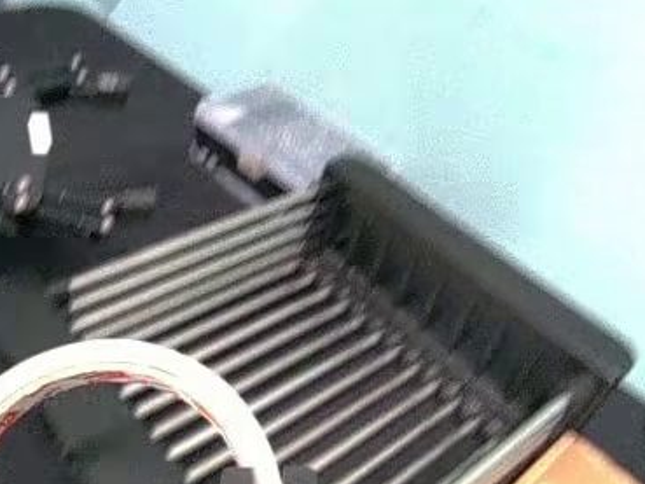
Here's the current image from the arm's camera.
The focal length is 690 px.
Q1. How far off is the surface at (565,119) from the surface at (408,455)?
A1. 9 inches

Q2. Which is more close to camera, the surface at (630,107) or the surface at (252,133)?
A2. the surface at (630,107)

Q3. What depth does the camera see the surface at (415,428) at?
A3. 16 inches

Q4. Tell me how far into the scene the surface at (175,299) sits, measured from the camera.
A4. 16 inches

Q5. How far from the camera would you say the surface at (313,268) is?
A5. 19 inches

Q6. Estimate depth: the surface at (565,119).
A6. 18 inches

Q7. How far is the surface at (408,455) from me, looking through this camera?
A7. 15 inches

